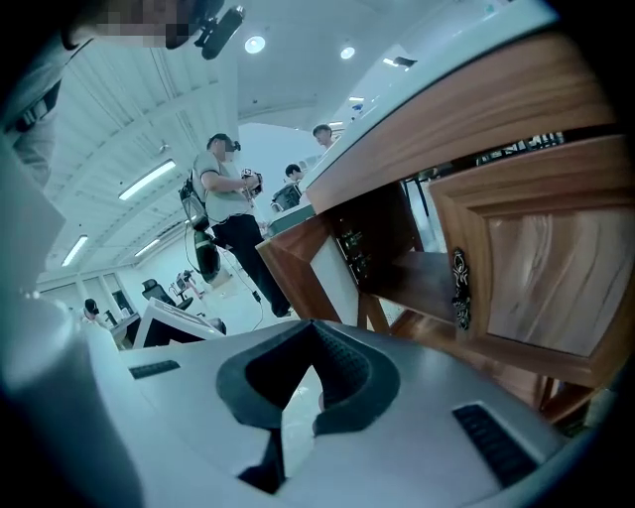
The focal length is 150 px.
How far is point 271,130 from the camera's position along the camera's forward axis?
324.4cm

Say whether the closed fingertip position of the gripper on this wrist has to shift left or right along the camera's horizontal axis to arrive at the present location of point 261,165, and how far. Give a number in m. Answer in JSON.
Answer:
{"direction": "left", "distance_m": 1.170}

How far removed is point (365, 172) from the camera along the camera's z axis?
194 mm

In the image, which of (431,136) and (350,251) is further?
(350,251)

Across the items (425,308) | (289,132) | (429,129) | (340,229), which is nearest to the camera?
(429,129)

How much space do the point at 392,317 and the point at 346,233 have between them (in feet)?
1.377

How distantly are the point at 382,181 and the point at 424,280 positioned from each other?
11.63 inches

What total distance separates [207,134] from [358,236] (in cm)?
324.2

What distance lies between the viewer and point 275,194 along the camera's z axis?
2.646 m

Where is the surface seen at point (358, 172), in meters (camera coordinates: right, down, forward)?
(0.065, -0.115, 0.205)

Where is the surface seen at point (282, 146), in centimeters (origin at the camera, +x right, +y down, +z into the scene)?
(-81.9, -258.6, 330.4)

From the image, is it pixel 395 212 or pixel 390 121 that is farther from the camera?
pixel 395 212

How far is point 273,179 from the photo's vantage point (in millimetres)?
3052

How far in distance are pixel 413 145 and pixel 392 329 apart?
61.2 centimetres

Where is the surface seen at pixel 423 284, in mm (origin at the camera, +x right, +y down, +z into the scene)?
(269, 88, 320)

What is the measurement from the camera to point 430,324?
0.454 m

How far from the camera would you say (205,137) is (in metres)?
1.972

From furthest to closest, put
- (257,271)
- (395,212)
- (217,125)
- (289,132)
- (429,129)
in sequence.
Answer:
(289,132), (217,125), (257,271), (395,212), (429,129)

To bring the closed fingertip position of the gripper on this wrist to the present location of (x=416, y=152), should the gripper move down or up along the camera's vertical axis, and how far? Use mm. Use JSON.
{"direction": "up", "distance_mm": 154}

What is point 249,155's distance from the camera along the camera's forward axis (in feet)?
9.360

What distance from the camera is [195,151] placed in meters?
2.121

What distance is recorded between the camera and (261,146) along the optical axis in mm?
3030

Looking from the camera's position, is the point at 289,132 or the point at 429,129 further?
the point at 289,132

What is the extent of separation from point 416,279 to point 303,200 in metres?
0.940

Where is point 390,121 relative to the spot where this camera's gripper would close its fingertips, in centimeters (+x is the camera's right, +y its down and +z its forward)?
(8.9, -19.1, 1.6)

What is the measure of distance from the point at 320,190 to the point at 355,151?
0.454 feet

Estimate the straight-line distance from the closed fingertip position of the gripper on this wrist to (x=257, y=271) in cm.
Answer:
114.5
